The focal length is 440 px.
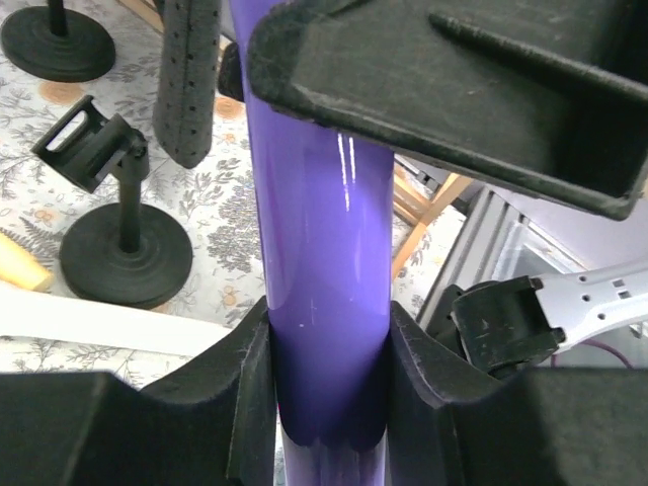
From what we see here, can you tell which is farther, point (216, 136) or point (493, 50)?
point (216, 136)

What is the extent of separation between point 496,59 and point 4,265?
0.398 meters

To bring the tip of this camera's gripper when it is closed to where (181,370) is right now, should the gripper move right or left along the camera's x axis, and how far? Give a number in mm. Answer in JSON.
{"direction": "left", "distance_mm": 32}

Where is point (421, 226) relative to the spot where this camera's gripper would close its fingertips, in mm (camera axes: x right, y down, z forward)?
(119, -41, 397)

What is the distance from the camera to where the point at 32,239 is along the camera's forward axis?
1.308 feet

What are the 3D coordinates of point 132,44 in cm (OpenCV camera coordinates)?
(-24.4, -25.4, 56.6)

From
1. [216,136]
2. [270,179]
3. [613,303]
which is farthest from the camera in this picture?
[216,136]

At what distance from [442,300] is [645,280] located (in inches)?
8.51

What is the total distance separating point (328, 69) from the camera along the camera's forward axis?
76mm

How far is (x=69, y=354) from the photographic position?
0.361 meters

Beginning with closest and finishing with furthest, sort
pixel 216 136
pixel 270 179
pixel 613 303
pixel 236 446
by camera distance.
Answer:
pixel 236 446 < pixel 270 179 < pixel 613 303 < pixel 216 136

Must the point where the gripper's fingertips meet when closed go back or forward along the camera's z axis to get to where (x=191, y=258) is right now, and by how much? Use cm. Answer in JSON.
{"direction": "forward", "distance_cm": 27.9}

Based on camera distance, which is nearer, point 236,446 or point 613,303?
point 236,446

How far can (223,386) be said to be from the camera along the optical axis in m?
0.073

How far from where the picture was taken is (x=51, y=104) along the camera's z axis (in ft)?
1.568

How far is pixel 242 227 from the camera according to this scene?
482 millimetres

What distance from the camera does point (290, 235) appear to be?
3.85 inches

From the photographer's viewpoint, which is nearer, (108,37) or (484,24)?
(484,24)

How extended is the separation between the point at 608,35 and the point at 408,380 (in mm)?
83

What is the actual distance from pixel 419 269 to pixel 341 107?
0.478 metres

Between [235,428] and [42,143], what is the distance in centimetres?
23.9

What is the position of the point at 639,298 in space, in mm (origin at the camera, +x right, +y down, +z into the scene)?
(258, 45, 341)

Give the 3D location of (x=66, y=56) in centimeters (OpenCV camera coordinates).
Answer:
(-28.8, -20.9, 49.8)

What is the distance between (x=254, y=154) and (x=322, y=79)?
2.9 cm

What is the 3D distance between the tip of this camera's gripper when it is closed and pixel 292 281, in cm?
5.0

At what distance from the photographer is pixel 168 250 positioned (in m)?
0.416

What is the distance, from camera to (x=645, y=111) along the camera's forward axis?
8.2 cm
